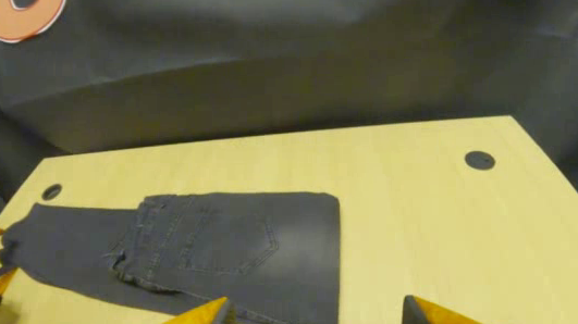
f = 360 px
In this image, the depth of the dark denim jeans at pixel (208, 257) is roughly 42.4 cm.
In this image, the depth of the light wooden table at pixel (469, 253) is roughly 38.5 cm.
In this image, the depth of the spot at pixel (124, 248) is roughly 44.3 cm.
